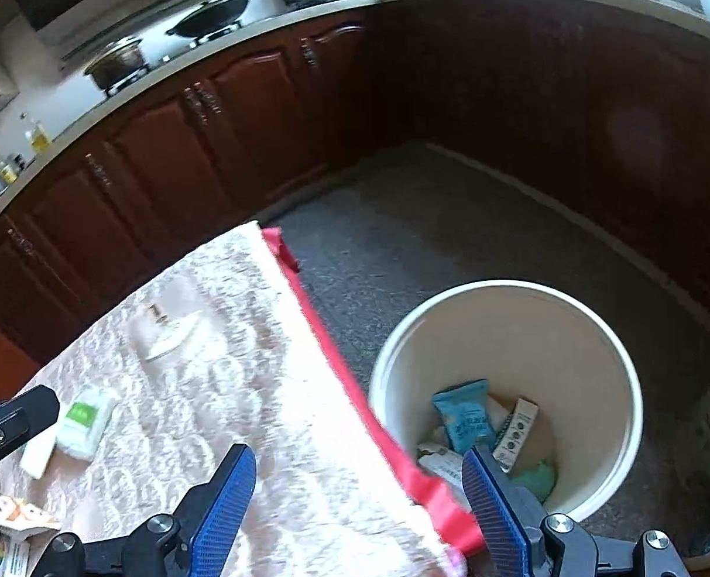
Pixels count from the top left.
**What is the Euclidean distance between the surface at 242,153 and the surface at 392,270?
(A) 45.6 inches (B) 28.2 inches**
(B) 28.2 inches

**What's the straight distance from the surface at 452,76 over to the surface at 280,469?
(A) 53.2 inches (B) 31.7 inches**
(A) 53.2 inches

**Looking from the camera, how much further away is the surface at 419,79 than the surface at 280,469?
(A) 23.0 inches (B) 43.2 inches**
(B) 43.2 inches

**From this vantage point, how far off is the surface at 513,337?
(A) 31.9 inches (B) 15.9 inches**
(B) 15.9 inches

**Where along the depth axis is the surface at 621,465, counting from the camera?
(A) 53.6 inches (B) 8.6 inches (C) 29.1 inches (D) 15.8 inches**
(B) 8.6 inches

**Is it more than 20 inches from the camera to the surface at 452,76?
(A) No (B) Yes**
(B) Yes

**How far away does the surface at 242,153 sit from the point where this was shot?
(A) 209.9 inches (B) 101.3 inches (C) 23.6 inches (D) 48.9 inches**
(D) 48.9 inches

